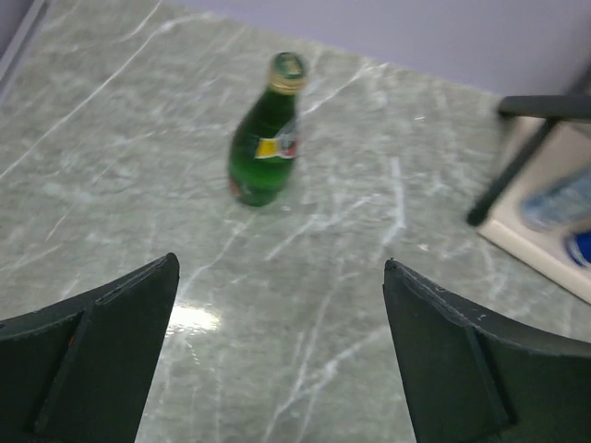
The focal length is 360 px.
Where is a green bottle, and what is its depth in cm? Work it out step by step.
Pixel: (263, 149)
Edge pixels: (239, 123), (296, 133)
Span in pixels = sqrt((296 - 239)^2 + (133 - 123)^2) = 58 px
Actual span ≈ 5.2 cm
Distance = focal length * actual span / span in pixels = 360 * 5.2 / 58 = 32.3 cm
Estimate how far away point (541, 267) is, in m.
0.459
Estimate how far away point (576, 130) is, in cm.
55.6
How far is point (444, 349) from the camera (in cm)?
8.8
